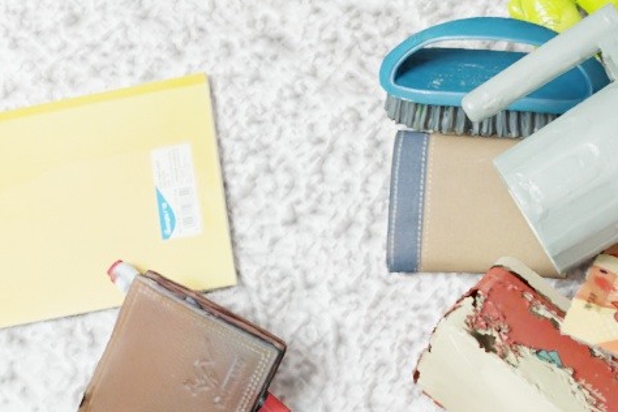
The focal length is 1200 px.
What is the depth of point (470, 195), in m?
0.728
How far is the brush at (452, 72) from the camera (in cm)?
73.1
